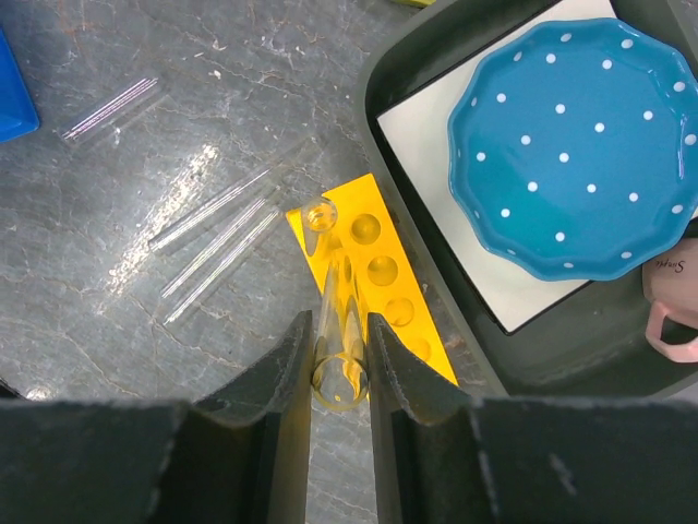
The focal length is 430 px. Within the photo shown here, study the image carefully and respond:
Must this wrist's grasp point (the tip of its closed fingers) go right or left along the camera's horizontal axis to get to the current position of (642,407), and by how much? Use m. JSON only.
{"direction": "right", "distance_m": 0.025}

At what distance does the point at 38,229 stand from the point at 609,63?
0.505 metres

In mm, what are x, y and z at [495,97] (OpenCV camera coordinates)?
(117, -130, 334)

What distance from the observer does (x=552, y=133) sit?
33.3 cm

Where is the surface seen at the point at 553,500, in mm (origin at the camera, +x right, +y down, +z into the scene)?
(14, 16, 29)

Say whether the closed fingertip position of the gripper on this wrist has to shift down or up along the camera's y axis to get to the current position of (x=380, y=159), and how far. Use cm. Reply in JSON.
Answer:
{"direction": "up", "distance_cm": 9.8}

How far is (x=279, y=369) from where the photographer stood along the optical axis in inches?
3.65

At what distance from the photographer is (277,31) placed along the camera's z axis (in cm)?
37.3

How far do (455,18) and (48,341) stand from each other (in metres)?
0.455

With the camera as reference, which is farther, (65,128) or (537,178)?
(65,128)

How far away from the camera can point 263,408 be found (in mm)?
71

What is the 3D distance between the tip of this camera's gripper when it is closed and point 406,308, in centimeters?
16.1

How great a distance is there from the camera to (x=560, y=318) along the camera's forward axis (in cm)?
39.6

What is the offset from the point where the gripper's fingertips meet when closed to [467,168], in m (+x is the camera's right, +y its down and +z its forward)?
(0.097, -0.095, 0.187)

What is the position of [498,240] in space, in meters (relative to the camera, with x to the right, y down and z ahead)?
(0.120, -0.017, 0.335)

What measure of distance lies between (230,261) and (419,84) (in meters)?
0.227

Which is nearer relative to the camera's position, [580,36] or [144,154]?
[580,36]

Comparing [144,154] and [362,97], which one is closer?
[362,97]

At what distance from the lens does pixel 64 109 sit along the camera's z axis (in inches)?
14.87

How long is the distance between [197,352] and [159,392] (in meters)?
0.054

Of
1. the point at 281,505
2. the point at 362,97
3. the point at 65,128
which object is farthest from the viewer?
the point at 65,128

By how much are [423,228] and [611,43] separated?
199 millimetres

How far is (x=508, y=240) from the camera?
0.337 meters

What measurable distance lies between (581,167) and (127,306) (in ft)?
1.347

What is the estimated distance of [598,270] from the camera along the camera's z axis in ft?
1.069

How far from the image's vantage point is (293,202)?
1.269 ft

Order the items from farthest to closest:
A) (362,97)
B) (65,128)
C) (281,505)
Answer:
1. (65,128)
2. (362,97)
3. (281,505)
